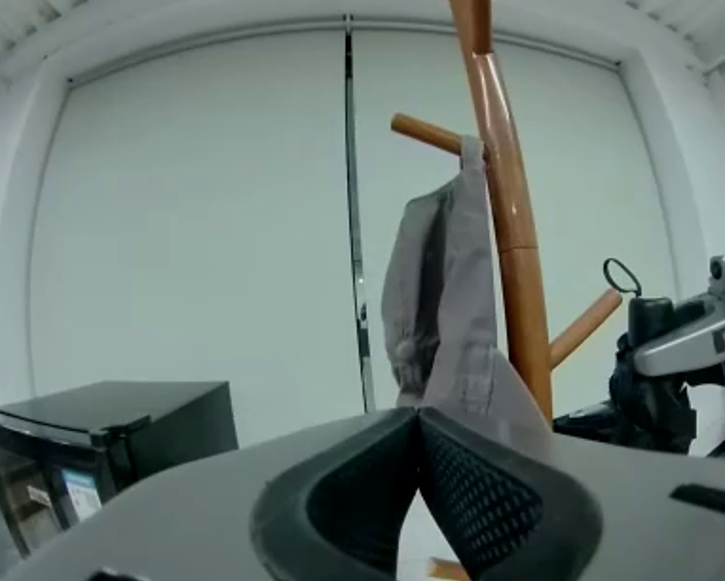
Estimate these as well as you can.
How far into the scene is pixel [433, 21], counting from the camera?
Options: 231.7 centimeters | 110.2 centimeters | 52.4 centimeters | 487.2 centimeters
110.2 centimeters

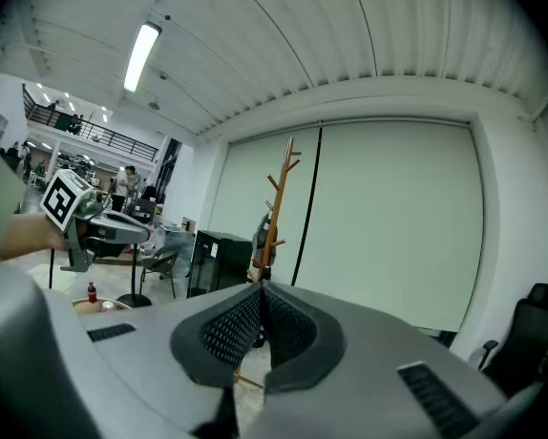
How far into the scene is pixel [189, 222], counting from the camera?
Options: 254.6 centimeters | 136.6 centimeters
254.6 centimeters

